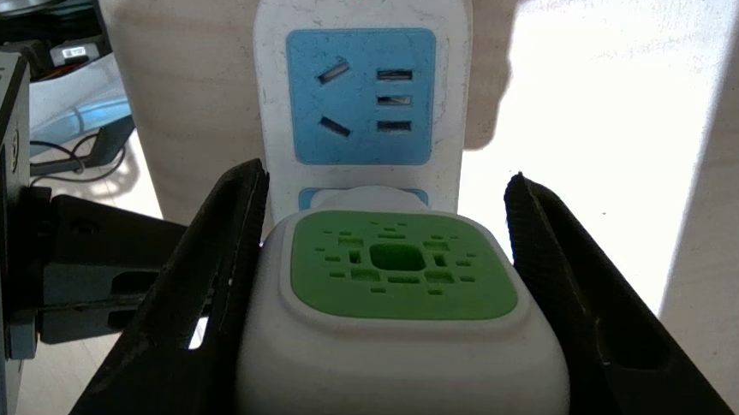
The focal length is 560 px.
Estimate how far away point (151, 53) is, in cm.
18.5
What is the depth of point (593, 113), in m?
0.193
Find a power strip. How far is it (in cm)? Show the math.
Position in the image: (363, 17)
Opposite edges: (255, 62), (470, 51)
Size in pixels = √((470 - 255)² + (62 - 51)²) = 215 px
True size ≈ 4.7 cm
Depth = focal length × true size / size in pixels = 560 × 4.7 / 215 = 12.2 cm
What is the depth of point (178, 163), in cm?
20.4
